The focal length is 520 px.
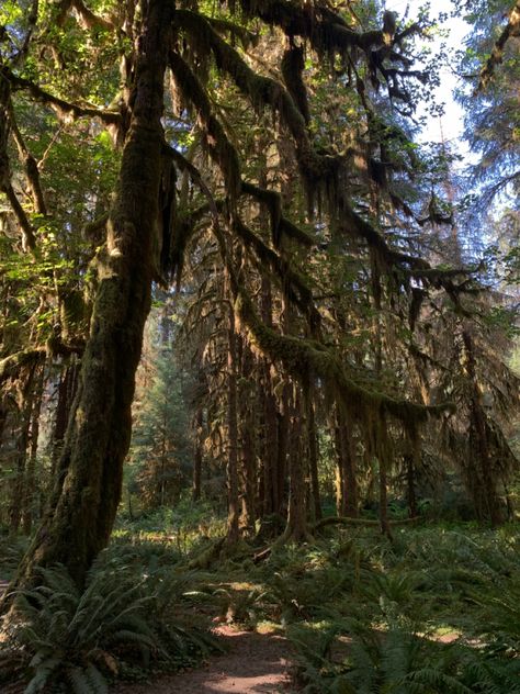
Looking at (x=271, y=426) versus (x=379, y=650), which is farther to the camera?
(x=271, y=426)

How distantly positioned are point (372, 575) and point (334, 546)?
7.20 feet

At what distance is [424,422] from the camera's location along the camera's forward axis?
6727mm

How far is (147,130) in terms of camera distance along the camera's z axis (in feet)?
22.2

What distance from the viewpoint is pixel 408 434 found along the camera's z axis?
6.71m

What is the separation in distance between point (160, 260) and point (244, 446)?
707 cm

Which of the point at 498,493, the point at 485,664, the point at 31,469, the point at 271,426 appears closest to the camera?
the point at 485,664

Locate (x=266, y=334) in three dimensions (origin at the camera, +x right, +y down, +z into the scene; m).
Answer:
(0.08, -0.17, 7.07)

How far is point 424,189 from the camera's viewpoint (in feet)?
65.2

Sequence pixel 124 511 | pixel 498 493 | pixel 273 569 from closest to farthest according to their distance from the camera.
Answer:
pixel 273 569
pixel 498 493
pixel 124 511

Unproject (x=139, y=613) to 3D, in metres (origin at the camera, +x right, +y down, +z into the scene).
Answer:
(-1.19, 2.65, 5.16)

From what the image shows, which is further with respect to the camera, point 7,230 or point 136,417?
point 136,417

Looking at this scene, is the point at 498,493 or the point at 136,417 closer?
the point at 498,493

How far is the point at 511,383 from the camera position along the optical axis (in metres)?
16.8

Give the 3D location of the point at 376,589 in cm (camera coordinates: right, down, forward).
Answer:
(168, 347, 745)

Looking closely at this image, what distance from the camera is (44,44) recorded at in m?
8.38

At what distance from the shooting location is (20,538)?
12.4m

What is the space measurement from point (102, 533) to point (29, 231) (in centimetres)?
545

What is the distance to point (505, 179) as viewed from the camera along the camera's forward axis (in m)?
16.9

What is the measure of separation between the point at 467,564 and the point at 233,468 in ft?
15.5

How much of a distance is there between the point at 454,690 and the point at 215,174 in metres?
10.5

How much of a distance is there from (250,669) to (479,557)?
5738 millimetres

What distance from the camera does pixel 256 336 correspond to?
709 centimetres
